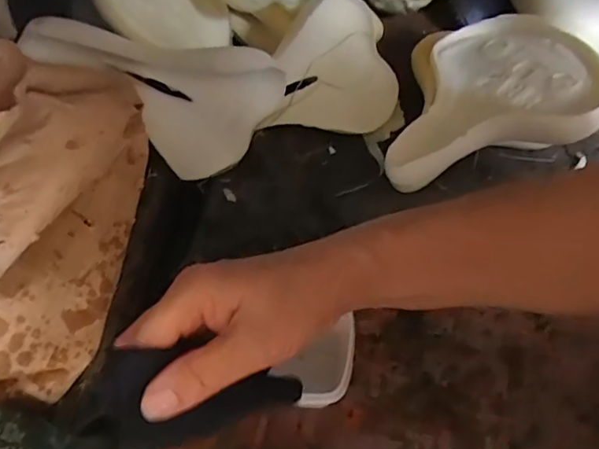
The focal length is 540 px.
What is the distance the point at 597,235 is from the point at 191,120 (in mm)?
449

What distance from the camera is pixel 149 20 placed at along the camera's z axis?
56.3 cm

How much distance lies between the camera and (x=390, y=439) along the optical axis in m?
0.525

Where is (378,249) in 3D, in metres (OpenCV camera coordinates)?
(0.040, 0.013, 0.279)

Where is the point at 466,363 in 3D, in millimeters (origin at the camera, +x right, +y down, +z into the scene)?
(170, 142, 555)

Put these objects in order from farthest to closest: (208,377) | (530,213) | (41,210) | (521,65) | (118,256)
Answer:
1. (521,65)
2. (118,256)
3. (41,210)
4. (530,213)
5. (208,377)

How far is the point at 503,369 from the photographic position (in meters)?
0.551

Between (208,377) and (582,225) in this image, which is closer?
(208,377)

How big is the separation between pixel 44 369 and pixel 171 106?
295 mm

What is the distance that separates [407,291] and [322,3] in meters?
0.419

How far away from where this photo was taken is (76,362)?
1.559ft

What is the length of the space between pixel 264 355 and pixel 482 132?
1.351 feet

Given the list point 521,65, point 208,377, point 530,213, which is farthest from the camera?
point 521,65

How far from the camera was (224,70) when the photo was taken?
1.837ft

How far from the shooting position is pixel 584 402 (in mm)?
535

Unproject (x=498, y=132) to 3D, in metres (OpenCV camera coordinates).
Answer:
(0.208, -0.097, 0.567)

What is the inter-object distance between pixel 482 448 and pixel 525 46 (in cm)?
42.7

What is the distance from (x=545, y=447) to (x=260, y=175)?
0.417m

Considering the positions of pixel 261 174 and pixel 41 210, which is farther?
pixel 261 174

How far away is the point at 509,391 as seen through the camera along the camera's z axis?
542 millimetres

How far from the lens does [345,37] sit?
63.1cm

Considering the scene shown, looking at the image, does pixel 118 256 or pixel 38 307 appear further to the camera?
pixel 118 256

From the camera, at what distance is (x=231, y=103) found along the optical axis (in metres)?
0.605
